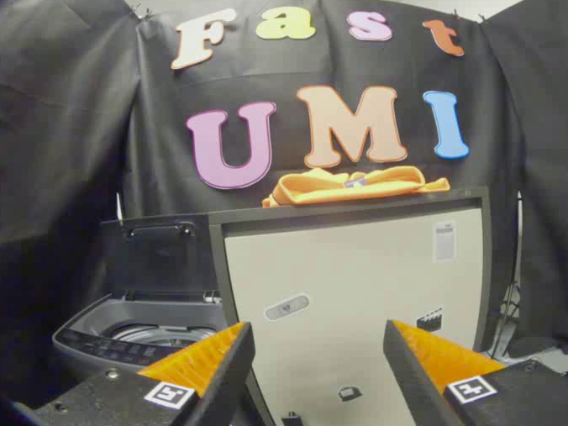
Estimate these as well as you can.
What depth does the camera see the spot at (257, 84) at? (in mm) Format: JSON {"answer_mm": 813}
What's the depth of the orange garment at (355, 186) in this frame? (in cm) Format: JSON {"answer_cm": 33.2}
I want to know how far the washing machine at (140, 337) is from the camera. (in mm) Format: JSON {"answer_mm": 535}
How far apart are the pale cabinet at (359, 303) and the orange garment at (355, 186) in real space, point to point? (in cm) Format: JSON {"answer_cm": 17.1}
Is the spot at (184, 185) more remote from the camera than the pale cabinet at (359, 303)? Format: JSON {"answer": true}
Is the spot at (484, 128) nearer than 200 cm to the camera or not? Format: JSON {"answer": true}
